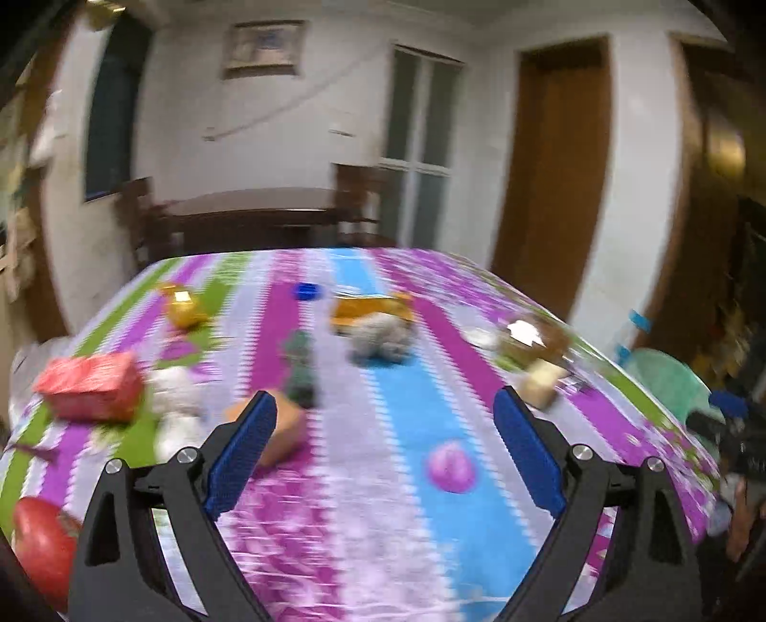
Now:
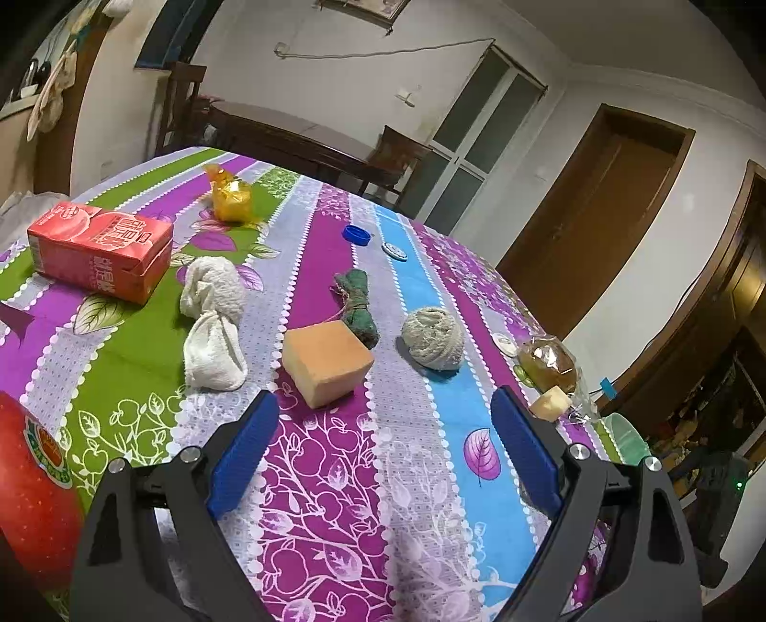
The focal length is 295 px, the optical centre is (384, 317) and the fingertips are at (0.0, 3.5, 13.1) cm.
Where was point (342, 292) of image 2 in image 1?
[287, 356]
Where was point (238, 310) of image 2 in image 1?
[192, 405]
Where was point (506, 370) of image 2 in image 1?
[483, 366]
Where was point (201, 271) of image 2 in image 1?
[159, 384]
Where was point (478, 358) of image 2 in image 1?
[448, 366]
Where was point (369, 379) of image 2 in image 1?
[321, 427]
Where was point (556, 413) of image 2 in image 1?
[545, 391]
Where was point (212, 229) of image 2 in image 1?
[175, 340]
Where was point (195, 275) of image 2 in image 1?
[157, 388]
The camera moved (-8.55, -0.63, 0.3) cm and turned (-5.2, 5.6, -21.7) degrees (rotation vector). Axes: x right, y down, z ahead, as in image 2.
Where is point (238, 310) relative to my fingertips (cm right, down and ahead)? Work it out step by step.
Same point in image 1: (192, 405)
Lens distortion: too large to triangulate
Estimated depth ~ 17.1 cm
Right of the camera ~ -9.3 cm
Down from the camera ~ -0.5 cm
From the fingertips = (right, down, depth) - fingertips = (-9.3, -0.5, 17.1) - (0.0, 3.5, 13.1) = (-9.3, -4.0, 4.0) cm
Between the fingers? no
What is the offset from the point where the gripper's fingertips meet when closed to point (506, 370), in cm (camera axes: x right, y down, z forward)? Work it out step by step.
Same point in image 1: (483, 366)
Lens distortion: too large to triangulate
Estimated depth ~ 32.1 cm
Right of the camera ~ 14.2 cm
Down from the camera ~ 6.2 cm
From the fingertips = (right, down, depth) - fingertips = (14.2, 6.2, 32.1) - (0.0, 3.5, 13.1) = (14.2, 2.7, 19.0) cm
Between the fingers? no
